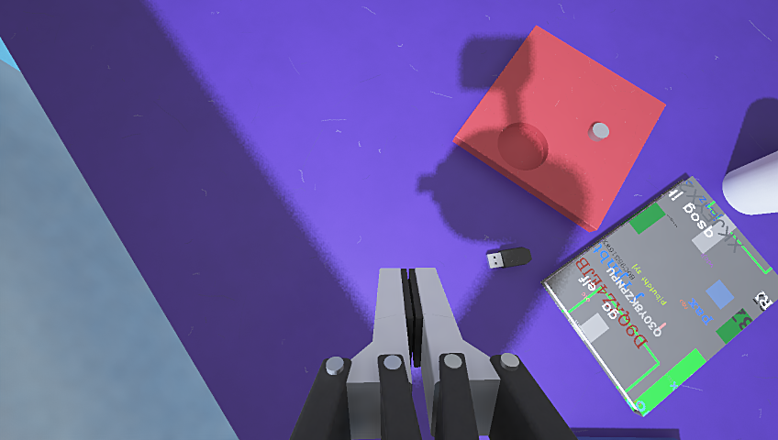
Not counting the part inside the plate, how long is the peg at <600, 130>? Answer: 7 millimeters
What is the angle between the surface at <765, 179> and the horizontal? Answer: 84 degrees
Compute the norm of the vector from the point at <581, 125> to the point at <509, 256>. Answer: 148 millimeters
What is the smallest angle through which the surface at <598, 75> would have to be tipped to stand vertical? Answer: 90 degrees
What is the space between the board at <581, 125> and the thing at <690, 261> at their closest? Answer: 10 millimeters
